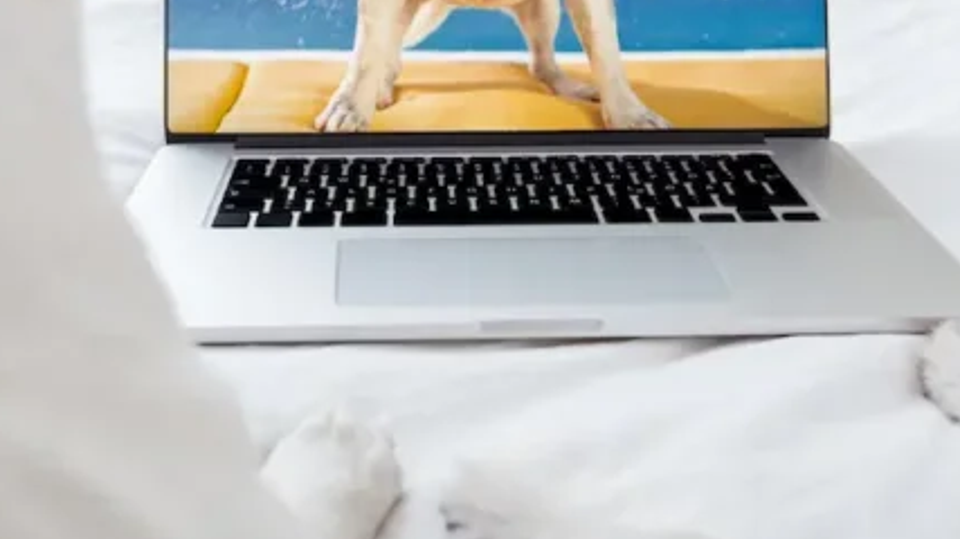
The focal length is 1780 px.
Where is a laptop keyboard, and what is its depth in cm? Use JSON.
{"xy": [502, 192], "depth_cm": 80.9}
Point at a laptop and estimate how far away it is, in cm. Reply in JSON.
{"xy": [511, 37], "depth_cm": 82.8}
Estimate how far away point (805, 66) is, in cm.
96.4
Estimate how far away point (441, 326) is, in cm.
70.7
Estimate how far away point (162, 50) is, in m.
0.929
